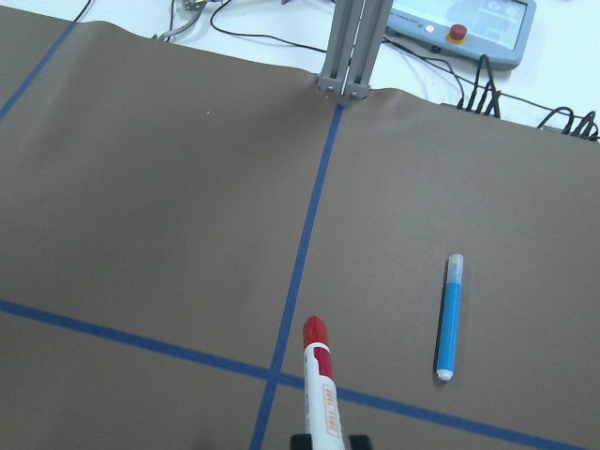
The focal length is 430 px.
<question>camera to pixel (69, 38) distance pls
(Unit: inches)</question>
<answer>23.8 inches</answer>
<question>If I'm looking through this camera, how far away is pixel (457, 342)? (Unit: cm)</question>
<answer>44.1 centimetres</answer>
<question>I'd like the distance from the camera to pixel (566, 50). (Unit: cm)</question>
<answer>86.3 centimetres</answer>
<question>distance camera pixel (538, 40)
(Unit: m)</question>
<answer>0.871 metres</answer>
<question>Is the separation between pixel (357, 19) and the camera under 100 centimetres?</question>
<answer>yes</answer>
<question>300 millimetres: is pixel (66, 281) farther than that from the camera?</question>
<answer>yes</answer>
